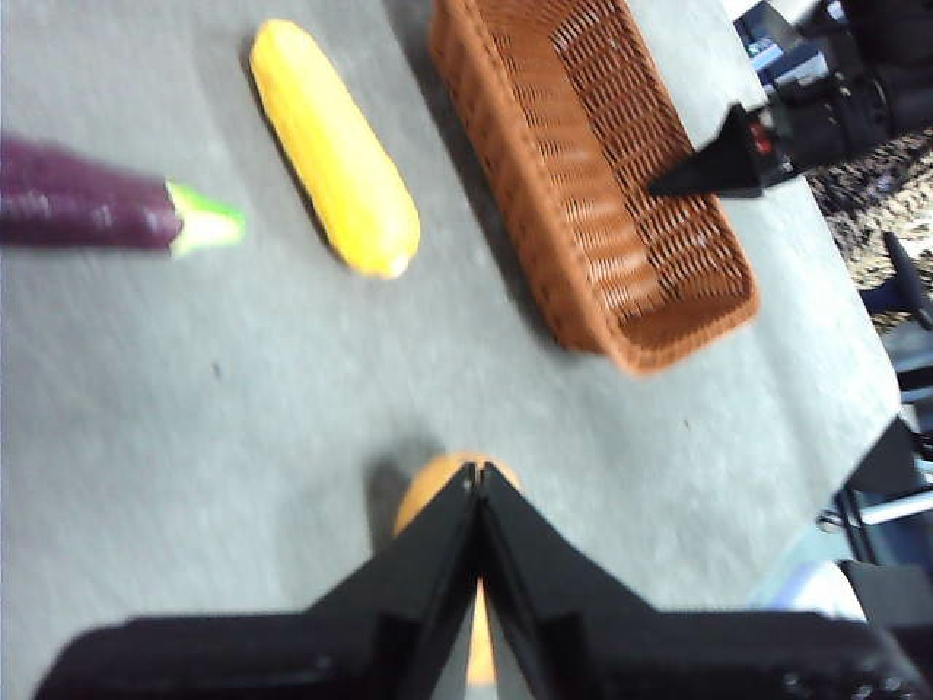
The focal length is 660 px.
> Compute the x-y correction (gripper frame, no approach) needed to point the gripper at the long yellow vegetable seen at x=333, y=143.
Go 6.9 cm to the left and 5.3 cm up.
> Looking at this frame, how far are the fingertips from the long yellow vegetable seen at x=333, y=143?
23.6 cm in a straight line.
